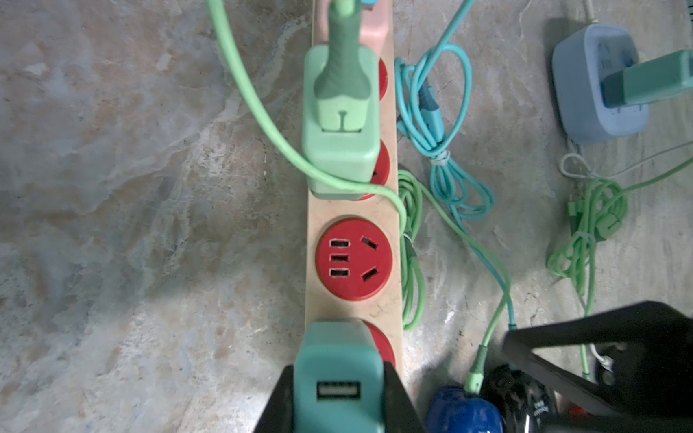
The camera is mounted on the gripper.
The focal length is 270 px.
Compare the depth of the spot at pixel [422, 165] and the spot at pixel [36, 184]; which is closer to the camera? The spot at pixel [36, 184].
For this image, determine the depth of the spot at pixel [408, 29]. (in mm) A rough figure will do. 209 mm.
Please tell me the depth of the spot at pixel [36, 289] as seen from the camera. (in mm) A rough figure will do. 120 mm.
